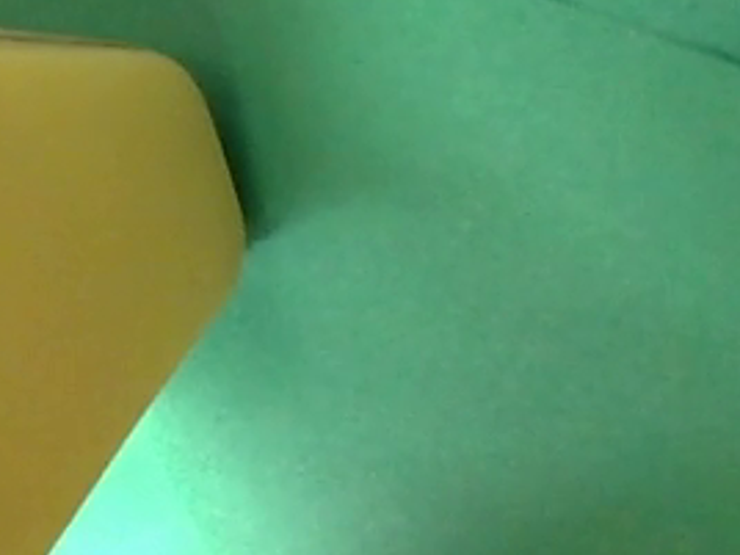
Query: Need depth of pixel (622, 426) from the camera.
Result: 0.061 m.
Query: Is pixel (161, 266) in front of pixel (191, 542), as seen from the camera? Return a boolean.
Result: True
Query: What is the Euclidean distance between pixel (622, 426) and pixel (354, 266)?
Result: 0.020 m.
Query: What's the camera's distance to pixel (365, 200)?
Result: 0.067 m.
Query: What is the distance between the camera and pixel (354, 266)?
Result: 0.070 m.
Query: How far away does pixel (274, 139) sit from the point where this was shot?
Result: 0.071 m.
Query: Could you estimate how far pixel (492, 526) is from the camera?
Result: 0.069 m.
